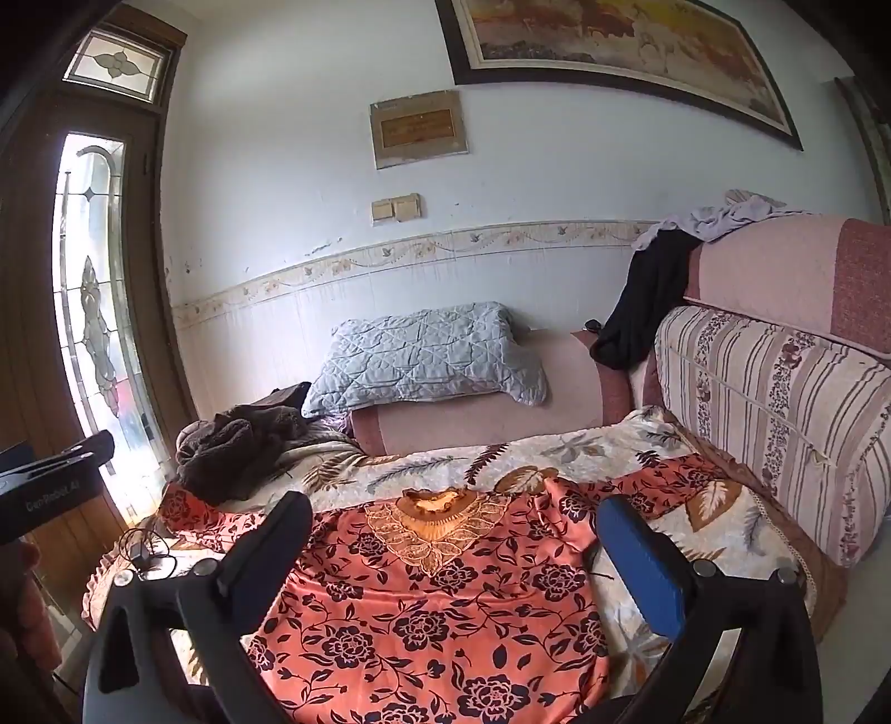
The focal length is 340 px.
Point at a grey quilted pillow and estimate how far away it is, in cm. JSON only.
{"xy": [428, 355], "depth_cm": 87.4}
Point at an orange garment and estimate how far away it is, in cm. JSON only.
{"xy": [446, 607], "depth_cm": 41.3}
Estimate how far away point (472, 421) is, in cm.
91.8
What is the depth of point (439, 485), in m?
0.74
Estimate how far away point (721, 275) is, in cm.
56.6
